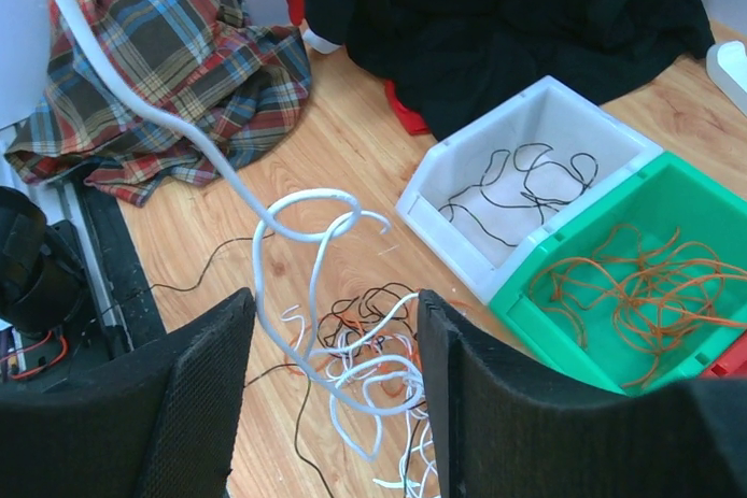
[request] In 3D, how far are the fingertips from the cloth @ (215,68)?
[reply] The fingertips are 0.393 metres from the cloth @ (215,68).
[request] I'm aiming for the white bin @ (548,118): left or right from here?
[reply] Right, judging by the image.
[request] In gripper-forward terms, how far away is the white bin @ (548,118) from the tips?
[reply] 0.287 metres more.
